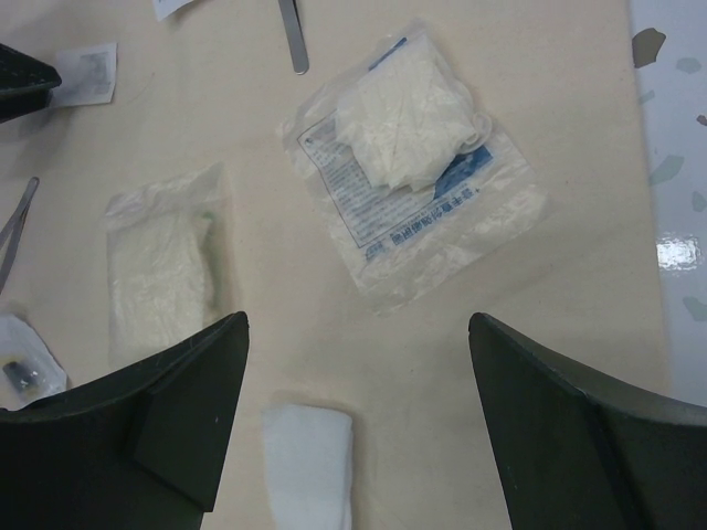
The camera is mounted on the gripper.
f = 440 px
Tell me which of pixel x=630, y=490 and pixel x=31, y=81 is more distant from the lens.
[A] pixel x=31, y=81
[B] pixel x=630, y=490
A
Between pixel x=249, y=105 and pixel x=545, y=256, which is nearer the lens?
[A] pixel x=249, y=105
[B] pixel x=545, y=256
B
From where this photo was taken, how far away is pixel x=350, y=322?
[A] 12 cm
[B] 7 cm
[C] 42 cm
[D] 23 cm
D
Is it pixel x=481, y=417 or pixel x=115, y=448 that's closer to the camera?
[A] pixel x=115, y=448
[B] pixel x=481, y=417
A
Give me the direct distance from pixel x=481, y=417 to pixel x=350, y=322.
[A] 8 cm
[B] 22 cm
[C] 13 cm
A
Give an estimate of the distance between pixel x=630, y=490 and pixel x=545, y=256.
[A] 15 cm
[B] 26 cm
A
